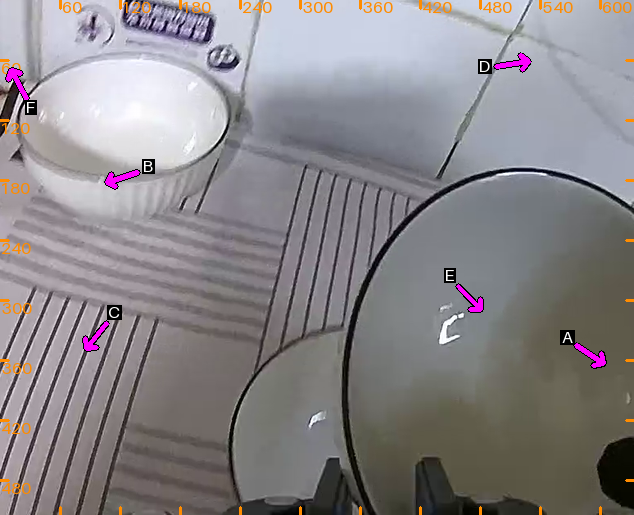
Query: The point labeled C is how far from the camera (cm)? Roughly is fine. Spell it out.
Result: Twenty-nine centimetres.
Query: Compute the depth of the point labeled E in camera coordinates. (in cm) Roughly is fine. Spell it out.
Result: Seventeen centimetres.
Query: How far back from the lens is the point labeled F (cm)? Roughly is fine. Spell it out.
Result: Thirty-nine centimetres.
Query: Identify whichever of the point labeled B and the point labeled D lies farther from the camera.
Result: The point labeled D.
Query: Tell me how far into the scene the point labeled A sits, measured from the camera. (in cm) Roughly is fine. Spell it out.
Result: Sixteen centimetres.
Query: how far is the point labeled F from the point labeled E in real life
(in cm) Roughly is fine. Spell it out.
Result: Thirty-eight centimetres.
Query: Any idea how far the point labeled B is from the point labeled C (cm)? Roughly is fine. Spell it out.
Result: Eight centimetres.
